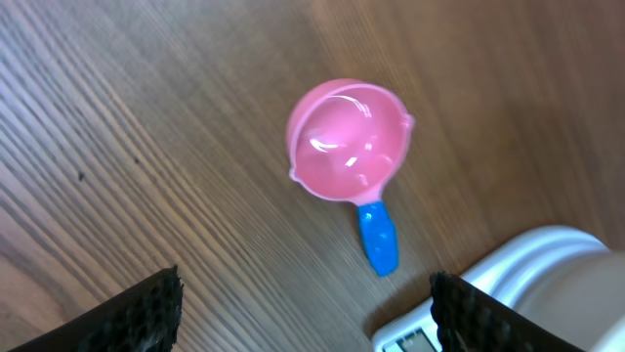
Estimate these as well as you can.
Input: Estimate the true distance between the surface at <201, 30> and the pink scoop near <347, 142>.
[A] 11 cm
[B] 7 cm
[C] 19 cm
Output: [A] 11 cm
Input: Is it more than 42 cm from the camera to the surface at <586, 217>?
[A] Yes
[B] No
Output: [B] No
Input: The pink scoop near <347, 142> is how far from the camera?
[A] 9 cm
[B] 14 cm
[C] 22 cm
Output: [C] 22 cm
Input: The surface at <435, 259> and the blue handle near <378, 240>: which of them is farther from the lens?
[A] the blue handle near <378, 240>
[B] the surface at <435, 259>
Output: [B] the surface at <435, 259>
